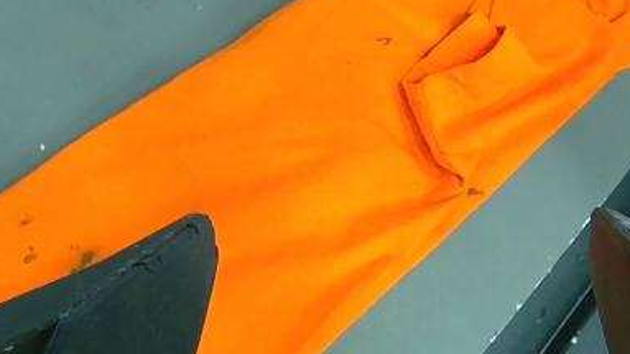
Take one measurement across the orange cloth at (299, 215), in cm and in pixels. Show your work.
Actual size ≈ 14.6 cm
Edges: (197, 65), (364, 311)
Apparent size = sqrt((364 - 197)^2 + (311 - 65)^2) = 297 px
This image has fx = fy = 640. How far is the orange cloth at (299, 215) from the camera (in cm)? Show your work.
Depth = focal length * actual size / apparent size = 640 * 14.6 / 297 = 31.5 cm
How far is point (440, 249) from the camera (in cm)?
36.2
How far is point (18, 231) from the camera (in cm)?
25.7
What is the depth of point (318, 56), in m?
0.331
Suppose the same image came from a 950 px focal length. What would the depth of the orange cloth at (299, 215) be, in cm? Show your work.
Depth = focal length * actual size / apparent size = 950 * 14.6 / 297 = 46.7 cm
